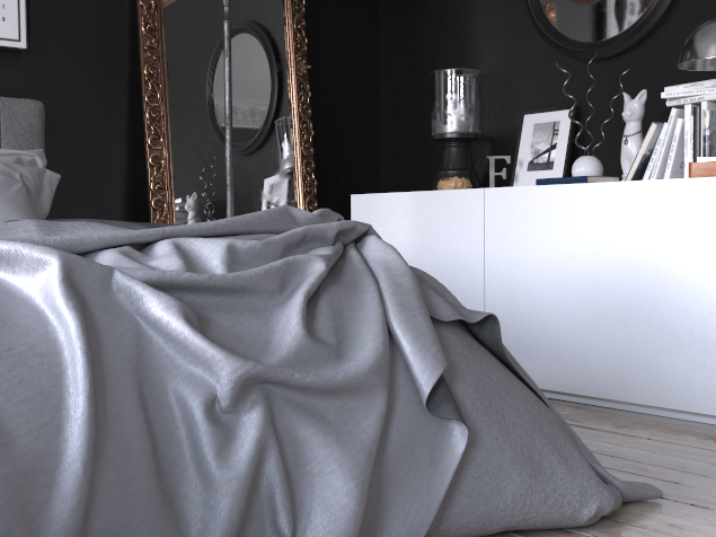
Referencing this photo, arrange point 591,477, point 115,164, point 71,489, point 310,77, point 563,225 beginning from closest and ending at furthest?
point 71,489 < point 591,477 < point 563,225 < point 115,164 < point 310,77

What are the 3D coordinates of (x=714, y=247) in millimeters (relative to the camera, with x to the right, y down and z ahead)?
(1246, -73, 3486)

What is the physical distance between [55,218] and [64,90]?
592mm

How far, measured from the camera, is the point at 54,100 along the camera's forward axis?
4619 mm

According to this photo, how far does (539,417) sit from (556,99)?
276 centimetres

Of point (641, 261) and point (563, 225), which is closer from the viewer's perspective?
point (641, 261)

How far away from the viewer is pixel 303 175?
5.34 m

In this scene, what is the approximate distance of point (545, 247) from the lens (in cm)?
408

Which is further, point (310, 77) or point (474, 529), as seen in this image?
point (310, 77)

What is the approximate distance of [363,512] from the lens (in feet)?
6.44

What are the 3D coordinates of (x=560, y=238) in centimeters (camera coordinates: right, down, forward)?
(82, -12, 401)

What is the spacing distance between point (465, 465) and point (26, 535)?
3.22 ft

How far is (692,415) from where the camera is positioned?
11.9 feet

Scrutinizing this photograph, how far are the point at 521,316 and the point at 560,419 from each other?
1613 mm

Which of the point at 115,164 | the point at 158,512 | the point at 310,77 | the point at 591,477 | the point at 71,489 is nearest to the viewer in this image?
the point at 71,489

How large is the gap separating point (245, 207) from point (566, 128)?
5.41 feet

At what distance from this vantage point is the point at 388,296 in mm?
2279

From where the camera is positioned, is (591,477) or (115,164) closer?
(591,477)

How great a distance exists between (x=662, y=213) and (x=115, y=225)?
6.63 ft

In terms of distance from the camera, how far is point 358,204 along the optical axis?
5006mm

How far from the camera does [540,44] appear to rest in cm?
490

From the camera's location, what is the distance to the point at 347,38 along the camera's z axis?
5688 mm

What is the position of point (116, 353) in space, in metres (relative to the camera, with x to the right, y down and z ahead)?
(-0.45, 0.16, 1.88)
